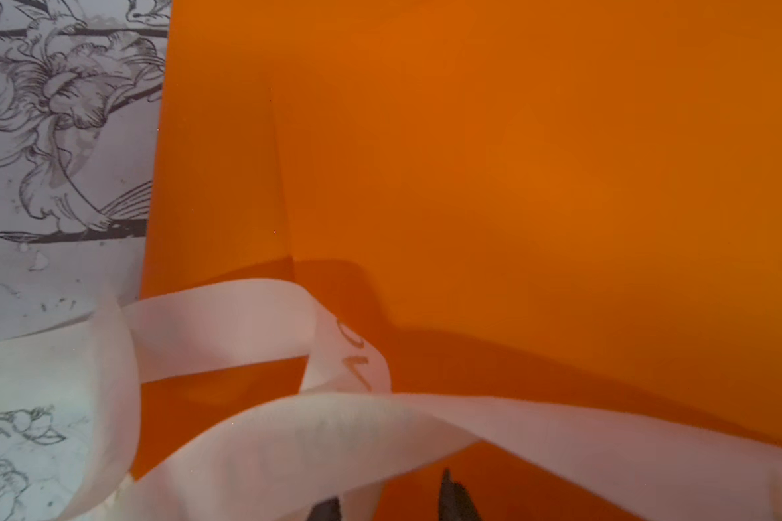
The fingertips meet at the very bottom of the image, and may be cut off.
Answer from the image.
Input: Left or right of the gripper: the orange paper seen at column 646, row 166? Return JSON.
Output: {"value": "right"}
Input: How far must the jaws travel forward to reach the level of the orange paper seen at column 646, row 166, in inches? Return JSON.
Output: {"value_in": 1.6}
